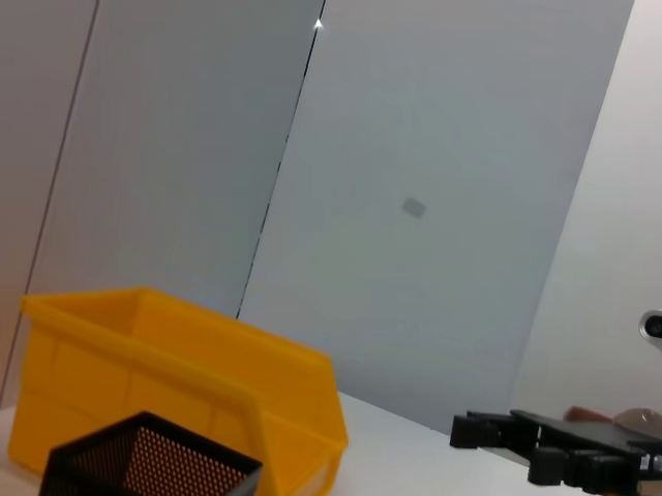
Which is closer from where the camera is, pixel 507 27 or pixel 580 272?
pixel 507 27

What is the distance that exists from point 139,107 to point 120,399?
28.3 cm

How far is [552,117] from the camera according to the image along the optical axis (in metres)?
0.85

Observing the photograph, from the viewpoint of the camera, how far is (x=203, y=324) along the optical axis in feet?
1.75

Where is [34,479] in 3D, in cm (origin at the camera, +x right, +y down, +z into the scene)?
(-19.9, 15.8, 43.7)

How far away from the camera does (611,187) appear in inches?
88.20

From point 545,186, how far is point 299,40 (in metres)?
0.38

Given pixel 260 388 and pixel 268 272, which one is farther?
pixel 268 272

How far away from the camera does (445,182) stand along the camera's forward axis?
0.86 meters

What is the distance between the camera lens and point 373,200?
87.5cm

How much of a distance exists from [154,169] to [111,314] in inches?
6.67

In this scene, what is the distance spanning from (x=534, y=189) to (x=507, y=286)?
0.14m

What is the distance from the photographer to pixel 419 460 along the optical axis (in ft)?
2.21

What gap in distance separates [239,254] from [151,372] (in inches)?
17.92

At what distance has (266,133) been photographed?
0.82 meters

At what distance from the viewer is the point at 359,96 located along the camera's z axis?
34.25 inches

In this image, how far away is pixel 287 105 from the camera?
85.4cm

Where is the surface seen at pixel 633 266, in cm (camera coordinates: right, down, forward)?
(111.1, 5.4, 228.6)

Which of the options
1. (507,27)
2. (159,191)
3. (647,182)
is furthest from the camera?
(647,182)

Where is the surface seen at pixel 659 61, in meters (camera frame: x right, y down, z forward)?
(1.066, -0.605, 2.023)

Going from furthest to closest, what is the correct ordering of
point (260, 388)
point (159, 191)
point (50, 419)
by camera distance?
point (159, 191), point (260, 388), point (50, 419)

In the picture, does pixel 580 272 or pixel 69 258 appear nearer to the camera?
pixel 69 258

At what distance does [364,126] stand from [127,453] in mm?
630
